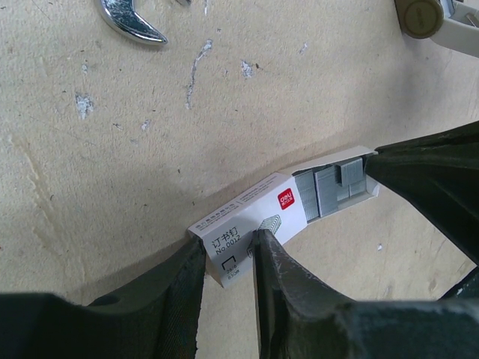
- the chrome wrench at 129,19 left-right relation to gripper: Left
- gap fingertips the red-and-white staple box at 259,221: 14 millimeters
